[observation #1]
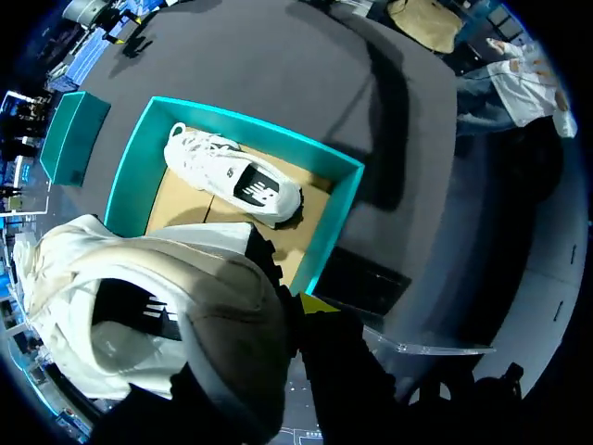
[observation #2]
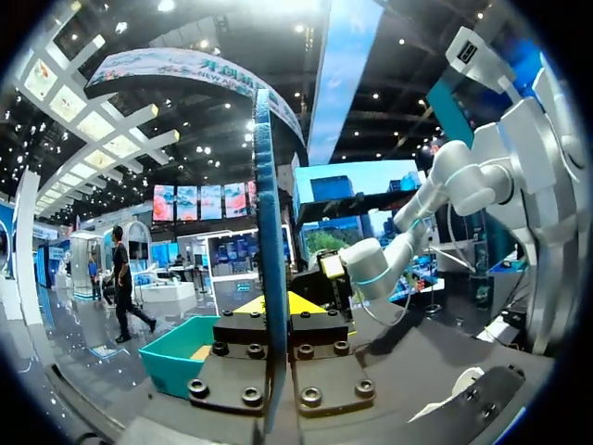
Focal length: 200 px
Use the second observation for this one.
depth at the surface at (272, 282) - 0.065 m
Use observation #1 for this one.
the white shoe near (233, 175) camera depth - 0.262 m
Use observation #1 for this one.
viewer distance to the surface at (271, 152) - 0.341 m
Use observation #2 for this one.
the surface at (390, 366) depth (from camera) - 0.366 m
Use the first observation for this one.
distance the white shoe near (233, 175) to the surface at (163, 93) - 0.401 m
